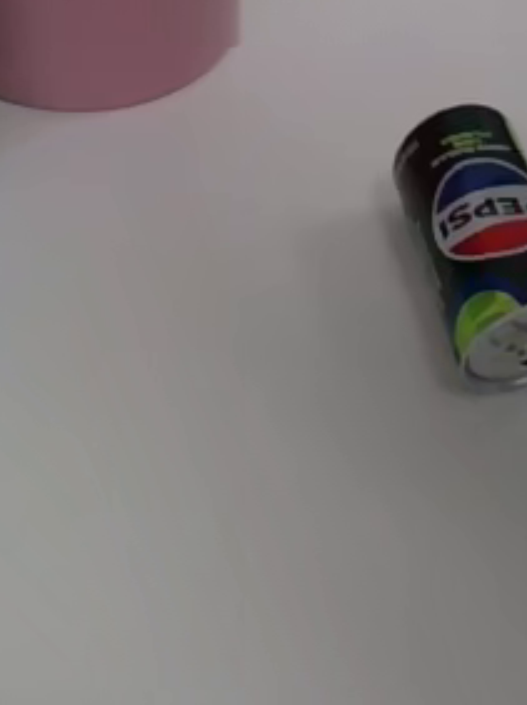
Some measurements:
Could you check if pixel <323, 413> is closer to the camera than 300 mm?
Nope.
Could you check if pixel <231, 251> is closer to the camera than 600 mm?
Yep.
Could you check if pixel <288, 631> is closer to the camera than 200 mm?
Nope.
